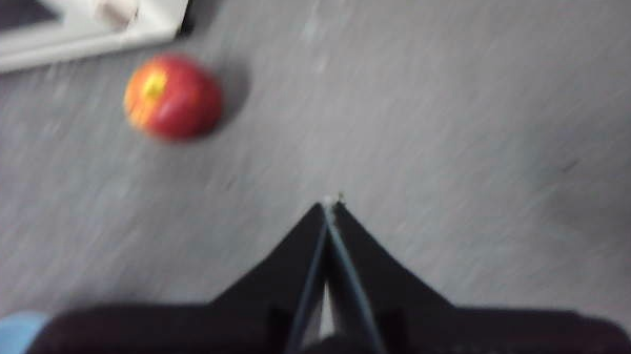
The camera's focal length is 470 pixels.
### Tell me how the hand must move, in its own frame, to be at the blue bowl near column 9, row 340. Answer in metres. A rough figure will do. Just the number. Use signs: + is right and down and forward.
(-0.23, 0.19, 0.14)

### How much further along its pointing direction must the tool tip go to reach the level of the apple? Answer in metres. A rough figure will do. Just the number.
0.24

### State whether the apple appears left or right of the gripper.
left

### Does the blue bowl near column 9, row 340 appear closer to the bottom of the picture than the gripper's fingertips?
yes

